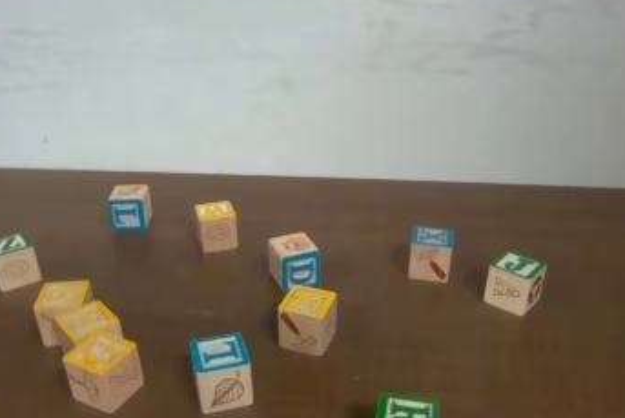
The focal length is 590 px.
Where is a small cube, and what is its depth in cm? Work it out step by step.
Pixel: (516, 271)
Opposite edges: (489, 274), (541, 291)
Apparent span = sqrt((541 - 489)^2 + (291 - 274)^2) = 55 px
Real span ≈ 3.8 cm
Distance from the camera = focal length * real span / apparent span = 590 * 3.8 / 55 = 40.8 cm
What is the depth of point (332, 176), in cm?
62.7
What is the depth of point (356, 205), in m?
0.57
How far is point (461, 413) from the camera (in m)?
0.33
